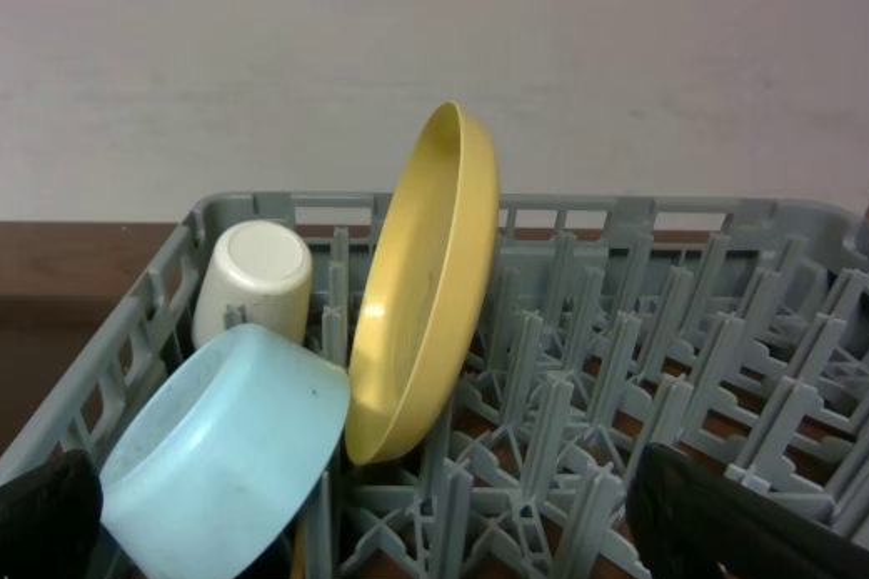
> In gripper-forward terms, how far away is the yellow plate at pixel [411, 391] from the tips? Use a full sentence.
The forward distance from the fingertips along the tool axis to the yellow plate at pixel [411, 391] is 0.099 m.
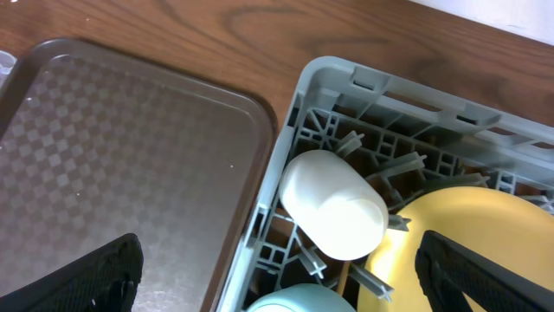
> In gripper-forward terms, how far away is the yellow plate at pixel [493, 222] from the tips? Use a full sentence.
The forward distance from the fingertips along the tool axis to the yellow plate at pixel [493, 222] is 0.088 m.
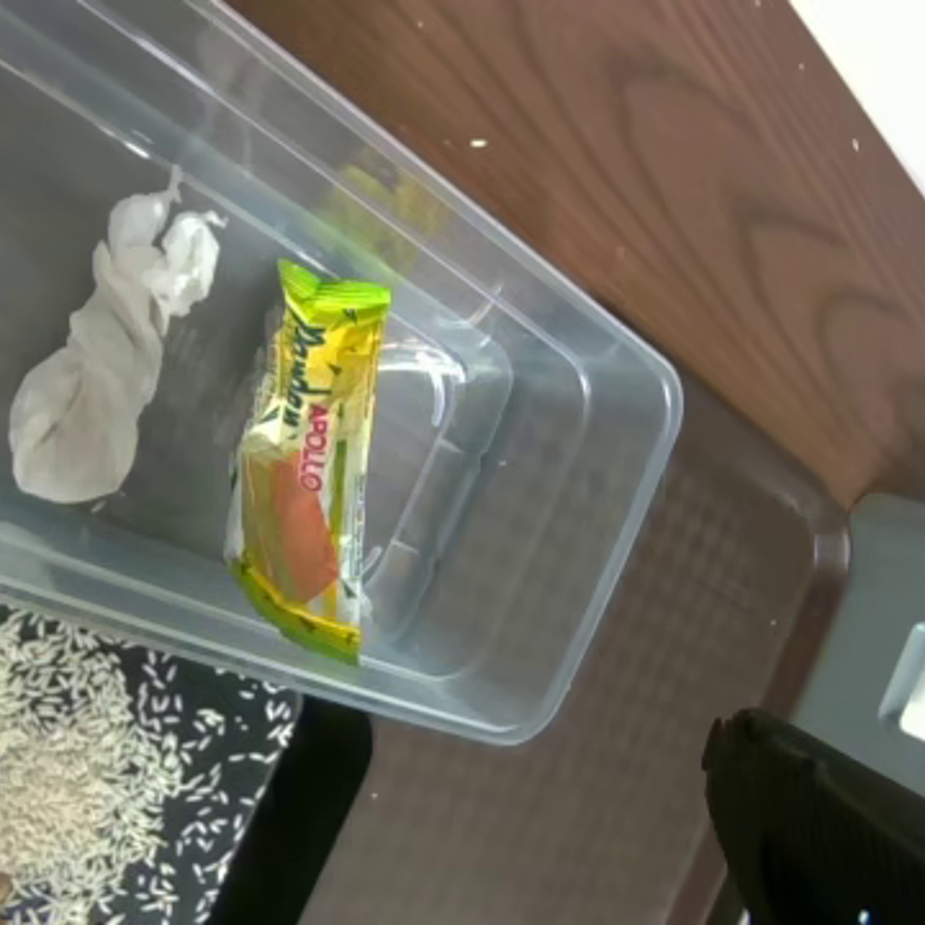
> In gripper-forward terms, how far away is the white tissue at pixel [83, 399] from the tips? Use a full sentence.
The forward distance from the fingertips along the tool axis to the white tissue at pixel [83, 399] is 0.159 m.
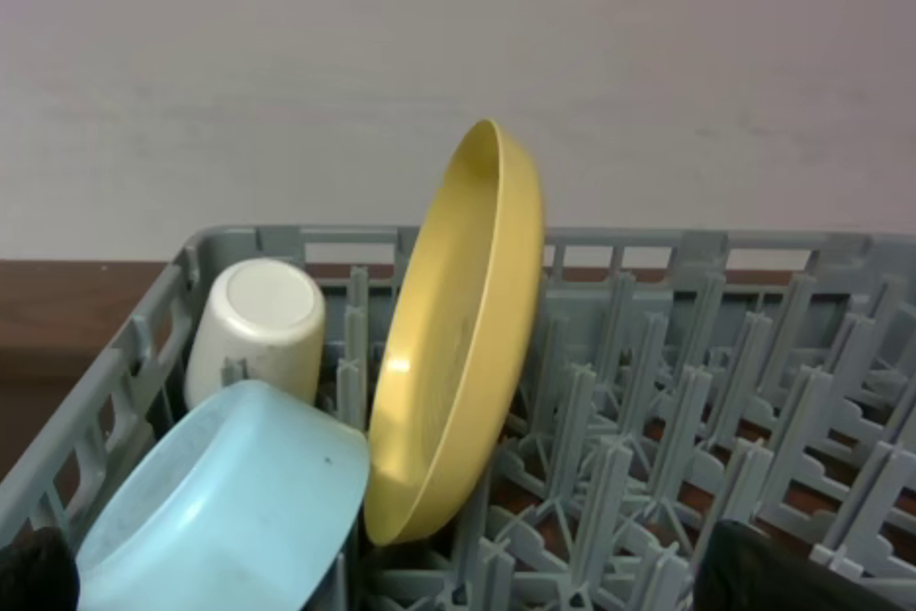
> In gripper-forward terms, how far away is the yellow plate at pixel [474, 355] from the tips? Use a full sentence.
The forward distance from the fingertips along the tool axis to the yellow plate at pixel [474, 355] is 0.101 m.
